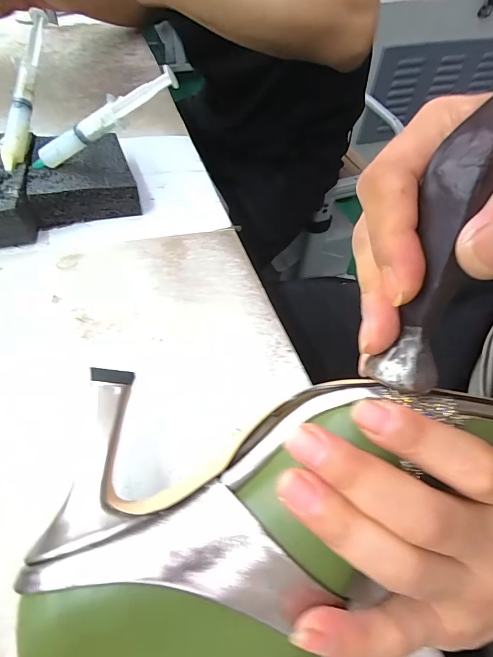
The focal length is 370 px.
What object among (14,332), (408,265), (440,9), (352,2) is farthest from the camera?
(440,9)

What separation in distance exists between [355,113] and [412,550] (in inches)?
29.86

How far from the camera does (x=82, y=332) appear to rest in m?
0.264

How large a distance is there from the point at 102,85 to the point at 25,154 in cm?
23.5

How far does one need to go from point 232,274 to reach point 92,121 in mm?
165

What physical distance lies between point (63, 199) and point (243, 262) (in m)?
0.160

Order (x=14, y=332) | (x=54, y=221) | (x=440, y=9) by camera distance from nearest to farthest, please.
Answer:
(x=14, y=332), (x=54, y=221), (x=440, y=9)

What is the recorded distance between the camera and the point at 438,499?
0.136 metres

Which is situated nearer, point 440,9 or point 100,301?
point 100,301

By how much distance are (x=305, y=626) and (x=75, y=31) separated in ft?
2.692

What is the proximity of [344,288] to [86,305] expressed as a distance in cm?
32.3

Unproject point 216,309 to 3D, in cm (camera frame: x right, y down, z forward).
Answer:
(-2.3, -1.4, 28.1)

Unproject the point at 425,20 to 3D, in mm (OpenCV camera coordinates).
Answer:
(539, -925, 1109)

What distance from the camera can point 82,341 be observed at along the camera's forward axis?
0.259 meters

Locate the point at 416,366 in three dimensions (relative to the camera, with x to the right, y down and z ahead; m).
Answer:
(0.069, 0.015, 0.152)

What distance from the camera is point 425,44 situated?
3.845ft

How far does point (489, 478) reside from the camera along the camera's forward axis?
13.4cm

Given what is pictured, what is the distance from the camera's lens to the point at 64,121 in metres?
0.443

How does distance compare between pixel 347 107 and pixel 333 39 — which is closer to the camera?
pixel 333 39

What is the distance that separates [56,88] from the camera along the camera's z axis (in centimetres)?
47.8

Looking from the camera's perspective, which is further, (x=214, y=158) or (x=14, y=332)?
(x=214, y=158)

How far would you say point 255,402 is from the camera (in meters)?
0.240

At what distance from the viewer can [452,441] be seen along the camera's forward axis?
14.0 centimetres
